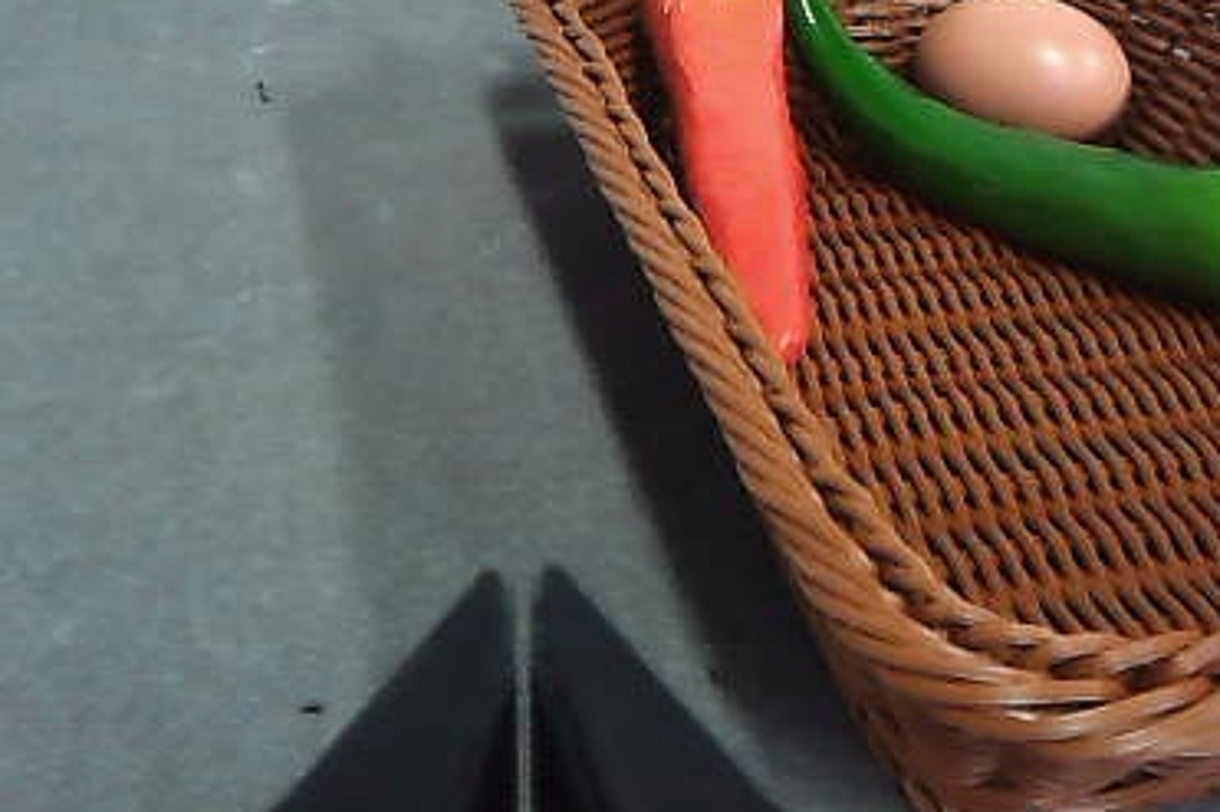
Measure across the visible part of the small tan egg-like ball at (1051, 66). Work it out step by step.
Actual span ≈ 5.7 cm
Edges: (923, 35), (1128, 86)
Apparent span = √((1128 − 923)² + (86 − 35)²) = 211 px
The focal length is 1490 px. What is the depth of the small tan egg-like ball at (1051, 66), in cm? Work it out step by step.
Depth = focal length × actual span ÷ apparent span = 1490 × 5.7 ÷ 211 = 40.3 cm
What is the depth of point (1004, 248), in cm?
38.6
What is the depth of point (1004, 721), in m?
0.194
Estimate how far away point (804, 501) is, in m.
0.224
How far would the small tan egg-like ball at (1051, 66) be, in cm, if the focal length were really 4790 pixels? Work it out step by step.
Depth = focal length × actual span ÷ apparent span = 4790 × 5.7 ÷ 211 = 129.4 cm
